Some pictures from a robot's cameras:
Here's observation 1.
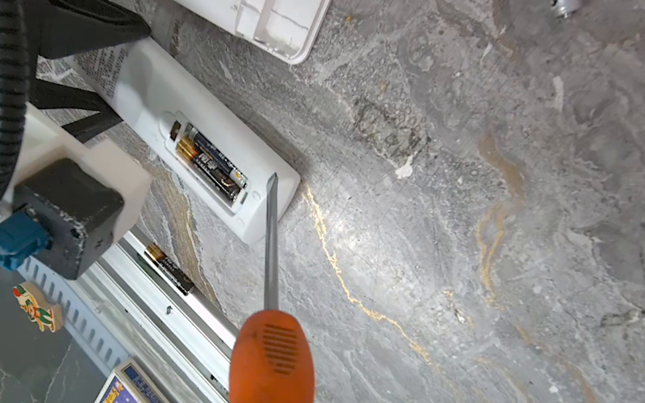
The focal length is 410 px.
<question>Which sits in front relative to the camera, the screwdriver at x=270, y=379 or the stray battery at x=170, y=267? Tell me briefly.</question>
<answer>The nearer one is the screwdriver.</answer>
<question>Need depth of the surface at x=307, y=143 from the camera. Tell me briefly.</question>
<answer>It's 22.3 cm away.</answer>
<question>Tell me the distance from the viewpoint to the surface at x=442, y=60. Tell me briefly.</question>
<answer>Close to 19.5 cm.</answer>
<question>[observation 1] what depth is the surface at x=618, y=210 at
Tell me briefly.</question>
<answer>Its depth is about 18.4 cm.</answer>
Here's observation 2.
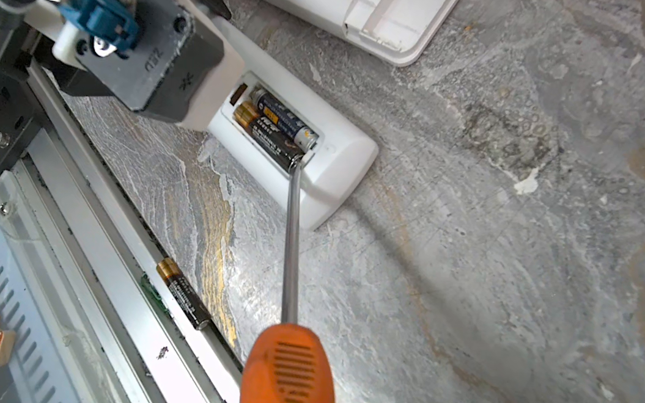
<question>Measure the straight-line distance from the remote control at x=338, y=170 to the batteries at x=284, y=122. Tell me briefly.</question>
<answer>Close to 3.5 cm.</answer>
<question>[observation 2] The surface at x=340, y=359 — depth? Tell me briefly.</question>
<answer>Close to 18.3 cm.</answer>
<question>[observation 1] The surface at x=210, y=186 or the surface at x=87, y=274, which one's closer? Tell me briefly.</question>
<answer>The surface at x=210, y=186 sits closer.</answer>
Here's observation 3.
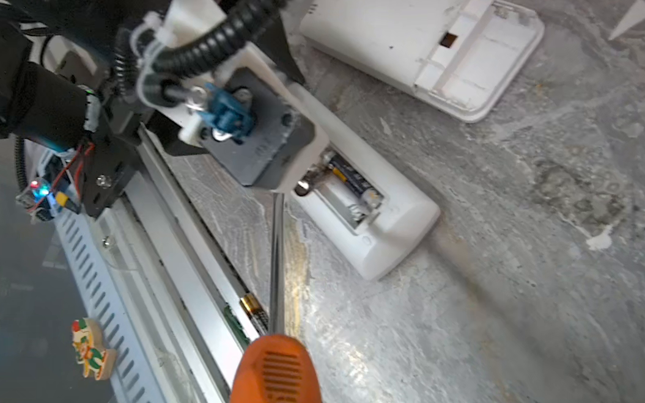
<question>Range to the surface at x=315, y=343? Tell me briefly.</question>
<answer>Estimated at 22.8 cm.</answer>
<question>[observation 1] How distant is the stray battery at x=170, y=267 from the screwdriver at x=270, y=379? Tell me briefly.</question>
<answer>About 20.0 cm, straight-line.</answer>
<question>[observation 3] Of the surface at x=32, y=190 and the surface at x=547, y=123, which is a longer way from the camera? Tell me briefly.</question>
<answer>The surface at x=32, y=190 is more distant.</answer>
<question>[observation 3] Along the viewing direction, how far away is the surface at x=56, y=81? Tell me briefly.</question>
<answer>It's roughly 33.1 cm from the lens.</answer>
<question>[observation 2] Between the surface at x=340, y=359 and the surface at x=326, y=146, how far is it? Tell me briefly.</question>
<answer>I get 9.0 cm.</answer>
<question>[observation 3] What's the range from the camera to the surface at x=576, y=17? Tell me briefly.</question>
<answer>21.6 cm or so.</answer>
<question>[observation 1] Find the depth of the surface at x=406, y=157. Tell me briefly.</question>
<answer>It's about 20.8 cm away.</answer>
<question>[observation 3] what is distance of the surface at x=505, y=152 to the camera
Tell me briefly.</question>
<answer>The surface at x=505, y=152 sits about 21.3 cm away.</answer>
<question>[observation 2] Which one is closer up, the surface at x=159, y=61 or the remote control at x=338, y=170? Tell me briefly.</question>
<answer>The surface at x=159, y=61, it seems.</answer>
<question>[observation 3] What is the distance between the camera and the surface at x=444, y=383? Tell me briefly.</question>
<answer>The camera is 19.6 cm from the surface at x=444, y=383.</answer>
